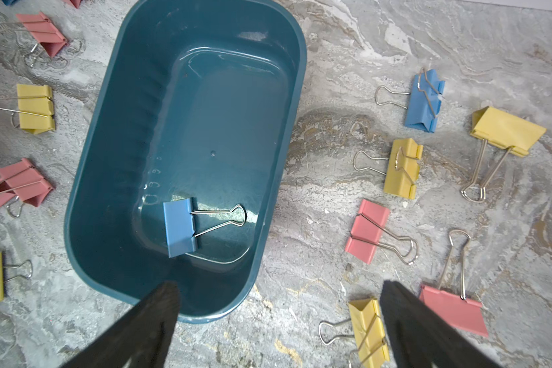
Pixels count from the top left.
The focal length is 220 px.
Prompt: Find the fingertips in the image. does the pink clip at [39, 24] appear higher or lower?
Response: higher

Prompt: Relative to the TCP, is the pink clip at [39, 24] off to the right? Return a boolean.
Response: false

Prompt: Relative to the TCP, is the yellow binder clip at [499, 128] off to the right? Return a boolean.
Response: true

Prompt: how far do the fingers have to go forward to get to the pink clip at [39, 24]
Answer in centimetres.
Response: 24.3 cm

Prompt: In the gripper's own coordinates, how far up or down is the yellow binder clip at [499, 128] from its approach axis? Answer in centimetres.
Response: up: 2.5 cm

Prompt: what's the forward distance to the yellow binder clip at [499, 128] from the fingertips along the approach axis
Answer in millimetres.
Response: 139 mm

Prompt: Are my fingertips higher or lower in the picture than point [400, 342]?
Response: higher

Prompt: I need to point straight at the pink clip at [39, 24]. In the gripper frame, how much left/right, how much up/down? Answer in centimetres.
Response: left: 29.3 cm, up: 11.1 cm

